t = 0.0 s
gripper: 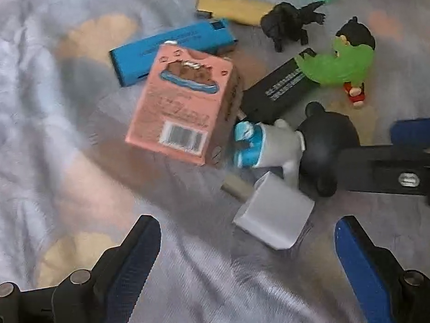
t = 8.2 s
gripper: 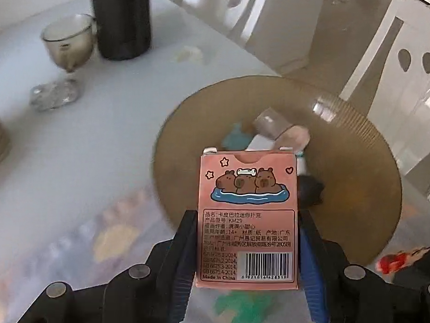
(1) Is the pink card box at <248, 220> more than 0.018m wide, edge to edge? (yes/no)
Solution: yes
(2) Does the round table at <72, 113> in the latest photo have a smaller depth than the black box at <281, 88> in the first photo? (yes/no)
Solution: no
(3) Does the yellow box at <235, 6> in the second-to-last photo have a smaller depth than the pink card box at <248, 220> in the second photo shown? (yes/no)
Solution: no
